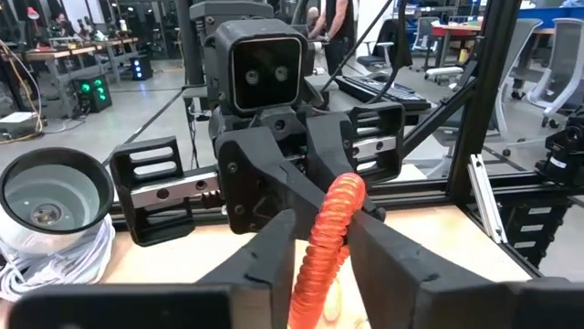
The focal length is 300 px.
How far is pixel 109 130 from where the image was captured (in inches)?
134.68

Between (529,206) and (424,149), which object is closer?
(529,206)

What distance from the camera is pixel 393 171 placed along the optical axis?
21.7 cm

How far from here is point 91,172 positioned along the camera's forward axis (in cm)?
39.6

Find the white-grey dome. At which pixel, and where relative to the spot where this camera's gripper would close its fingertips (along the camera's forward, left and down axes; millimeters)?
(50,196), offset (270, 327, 18)

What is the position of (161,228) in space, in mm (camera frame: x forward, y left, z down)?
(166, 75, 35)

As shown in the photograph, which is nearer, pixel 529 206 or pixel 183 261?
pixel 183 261

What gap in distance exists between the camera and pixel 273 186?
0.147m

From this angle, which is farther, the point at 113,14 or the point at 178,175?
the point at 113,14

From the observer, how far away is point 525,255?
0.620m

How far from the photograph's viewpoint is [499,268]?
1.383 feet

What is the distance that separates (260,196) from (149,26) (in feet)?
20.174

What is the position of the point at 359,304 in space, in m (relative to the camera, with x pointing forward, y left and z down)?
(0.373, -0.082, 0.174)

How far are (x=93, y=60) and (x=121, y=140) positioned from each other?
263.1cm

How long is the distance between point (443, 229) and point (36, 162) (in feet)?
1.954

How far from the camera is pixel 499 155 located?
101.72 inches

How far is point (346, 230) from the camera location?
0.099 meters

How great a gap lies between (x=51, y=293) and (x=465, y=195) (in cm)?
61.9
